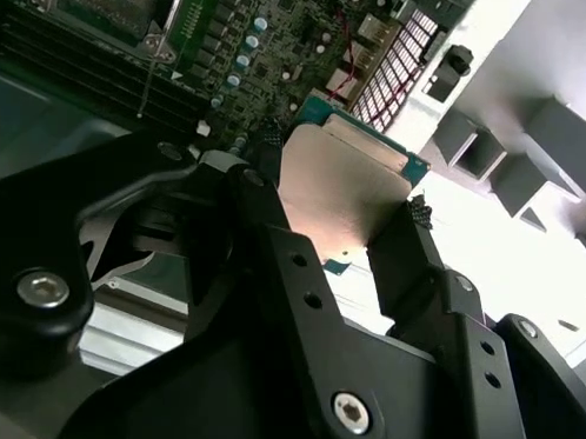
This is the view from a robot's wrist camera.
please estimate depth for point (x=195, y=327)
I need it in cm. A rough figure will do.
10
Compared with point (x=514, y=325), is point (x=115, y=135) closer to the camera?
no
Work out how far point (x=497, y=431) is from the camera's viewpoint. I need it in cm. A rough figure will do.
7
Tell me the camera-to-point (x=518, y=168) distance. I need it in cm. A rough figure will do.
36
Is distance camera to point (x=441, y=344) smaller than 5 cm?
no
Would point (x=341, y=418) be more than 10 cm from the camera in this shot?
no
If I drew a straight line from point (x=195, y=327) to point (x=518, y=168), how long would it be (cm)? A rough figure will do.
33
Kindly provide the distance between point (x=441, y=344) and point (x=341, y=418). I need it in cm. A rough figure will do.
4
